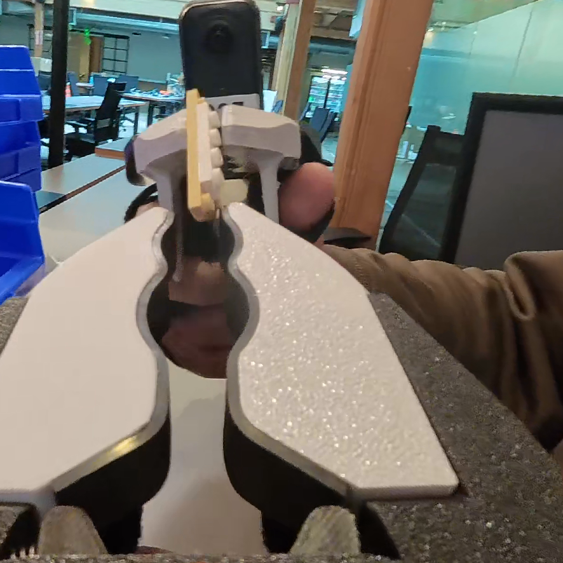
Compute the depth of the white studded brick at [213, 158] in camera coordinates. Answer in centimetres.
~13.5 centimetres
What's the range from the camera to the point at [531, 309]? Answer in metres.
~0.405 metres
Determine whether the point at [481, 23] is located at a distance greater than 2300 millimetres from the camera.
yes
